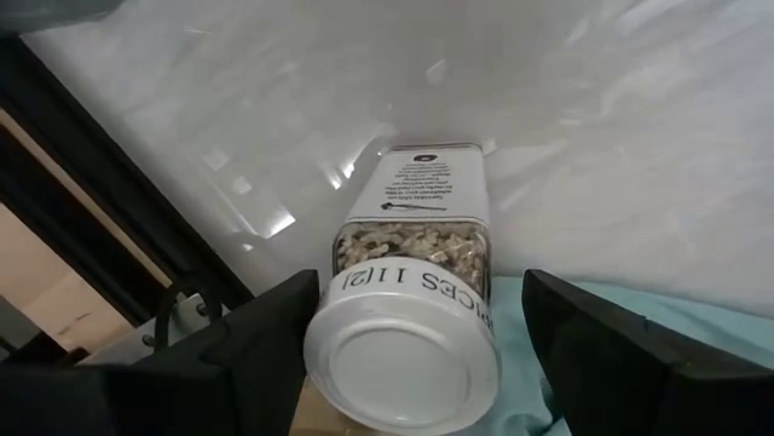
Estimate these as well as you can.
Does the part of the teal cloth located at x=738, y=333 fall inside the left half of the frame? No.
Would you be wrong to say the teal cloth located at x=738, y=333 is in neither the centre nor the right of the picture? Yes.
